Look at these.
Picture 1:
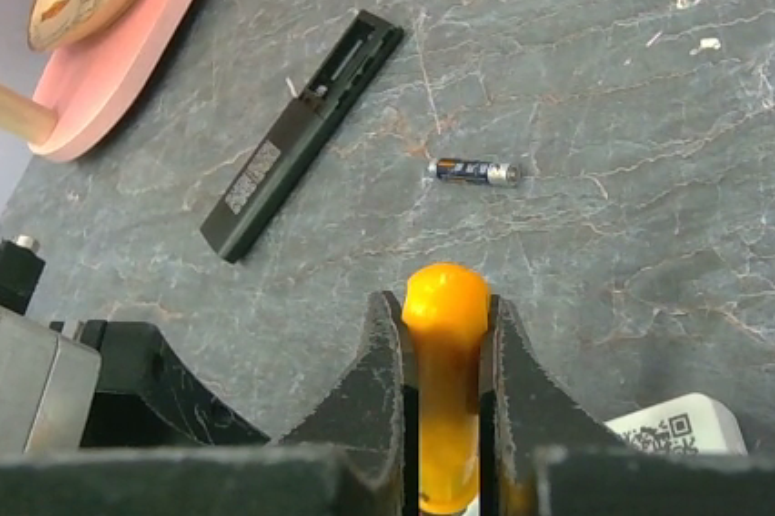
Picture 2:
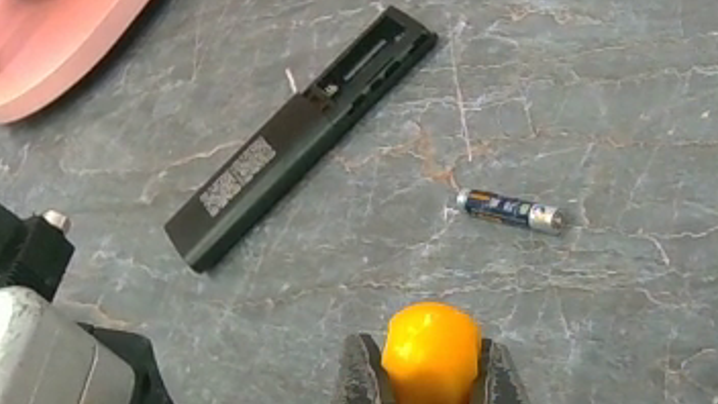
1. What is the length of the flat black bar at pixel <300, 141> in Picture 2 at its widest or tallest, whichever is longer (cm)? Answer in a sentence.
End to end, the flat black bar at pixel <300, 141> in Picture 2 spans about 14.9 centimetres.
